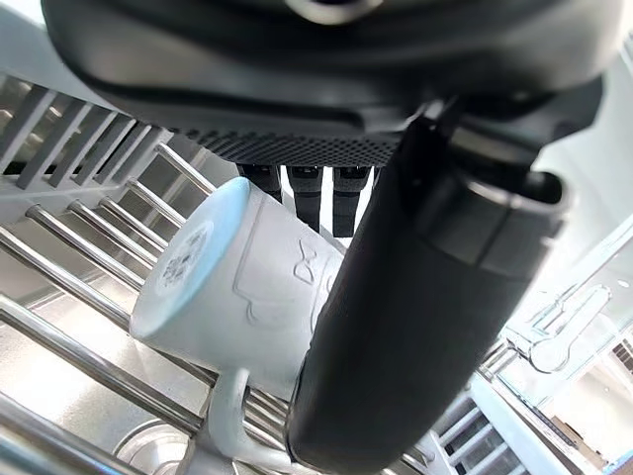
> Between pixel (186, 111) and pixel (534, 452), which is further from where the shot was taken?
pixel (534, 452)
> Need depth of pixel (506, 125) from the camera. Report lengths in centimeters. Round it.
4
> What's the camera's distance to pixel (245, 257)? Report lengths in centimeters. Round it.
10
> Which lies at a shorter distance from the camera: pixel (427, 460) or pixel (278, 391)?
pixel (278, 391)
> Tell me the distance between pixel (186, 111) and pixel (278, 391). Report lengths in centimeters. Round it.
10
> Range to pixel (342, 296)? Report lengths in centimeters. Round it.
7
